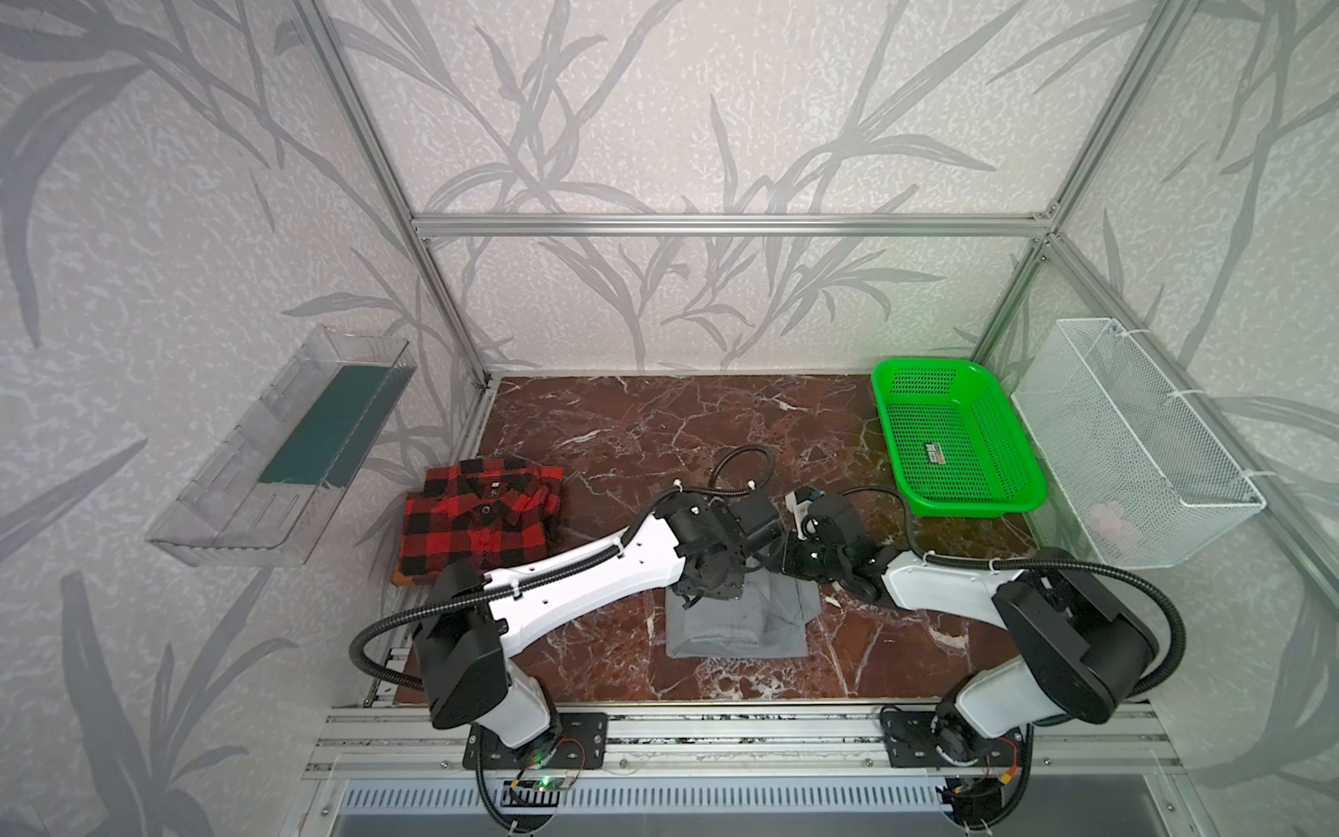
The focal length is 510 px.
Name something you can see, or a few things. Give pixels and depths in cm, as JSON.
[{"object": "green plastic basket", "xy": [957, 448], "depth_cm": 110.9}, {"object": "red black plaid folded shirt", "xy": [470, 507], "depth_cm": 90.9}, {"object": "aluminium front rail", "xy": [344, 741], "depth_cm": 76.9}]
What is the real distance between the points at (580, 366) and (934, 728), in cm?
101.9
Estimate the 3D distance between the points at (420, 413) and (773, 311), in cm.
78.1
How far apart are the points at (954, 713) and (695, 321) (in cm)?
86.9
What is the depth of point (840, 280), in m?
1.097
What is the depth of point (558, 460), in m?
1.092
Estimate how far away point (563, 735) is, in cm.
75.4
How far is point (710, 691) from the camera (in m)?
0.805
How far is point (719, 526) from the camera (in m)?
0.551
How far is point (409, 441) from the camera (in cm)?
100.9
